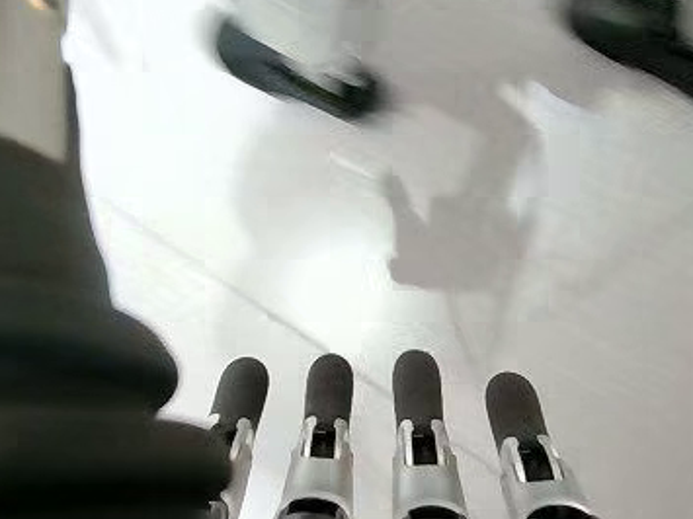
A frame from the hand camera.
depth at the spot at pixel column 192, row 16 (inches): 23
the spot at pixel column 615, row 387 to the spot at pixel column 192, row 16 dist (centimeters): 52
